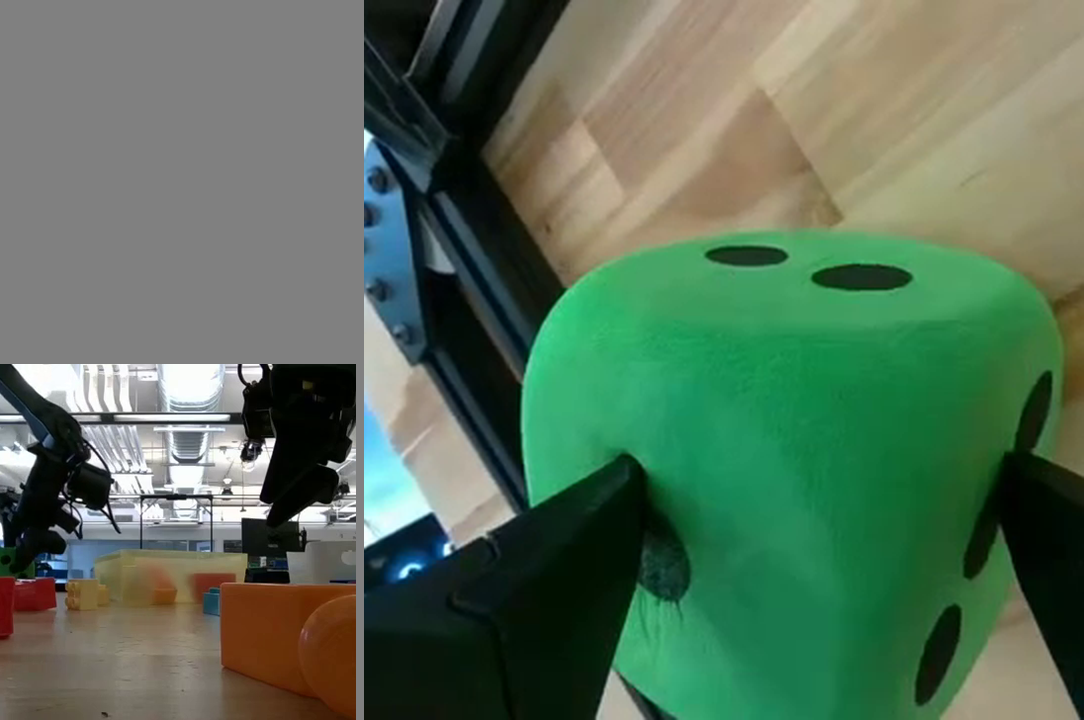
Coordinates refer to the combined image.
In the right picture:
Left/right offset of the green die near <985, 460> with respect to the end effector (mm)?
Right: 22 millimetres
